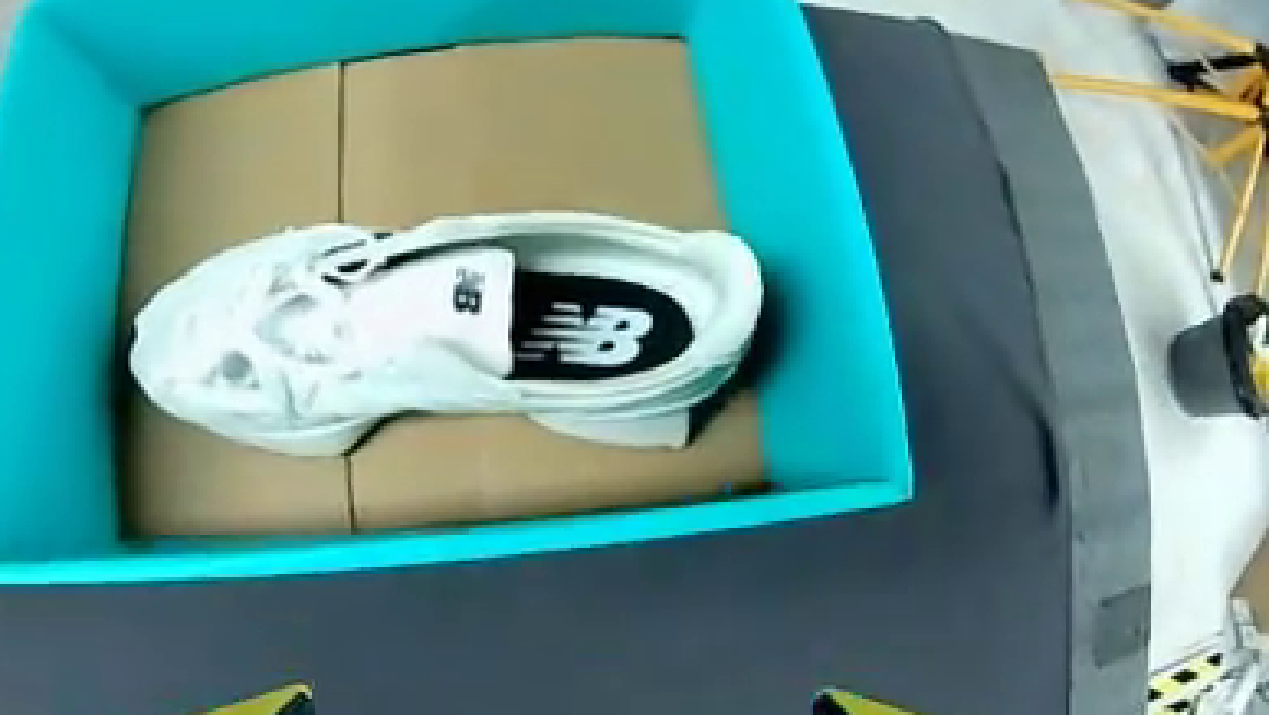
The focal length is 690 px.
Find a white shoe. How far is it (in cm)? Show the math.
Location: (457, 342)
Opposite edges: (444, 219), (450, 416)
Span in the image = sqrt((450 - 444)^2 + (416 - 219)^2) = 197 px
Real span: about 7.5 cm
Depth = focal length * real span / span in the image = 690 * 7.5 / 197 = 26.3 cm
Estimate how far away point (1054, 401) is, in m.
0.36
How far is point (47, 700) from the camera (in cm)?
32.0
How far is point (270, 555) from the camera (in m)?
0.20
